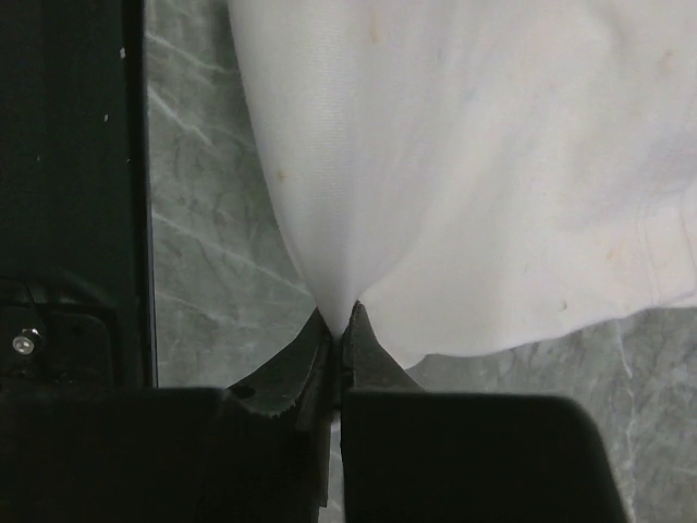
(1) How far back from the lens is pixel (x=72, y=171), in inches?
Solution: 7.3 inches, roughly.
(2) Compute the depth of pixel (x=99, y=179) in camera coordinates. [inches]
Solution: I'd estimate 7.4 inches.
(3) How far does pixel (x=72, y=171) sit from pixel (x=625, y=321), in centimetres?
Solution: 28.1 centimetres or so.
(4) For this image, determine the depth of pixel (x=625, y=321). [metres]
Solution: Looks like 0.227 metres.
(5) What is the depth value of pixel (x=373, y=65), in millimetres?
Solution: Maybe 145 millimetres.
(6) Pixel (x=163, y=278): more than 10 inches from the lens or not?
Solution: no
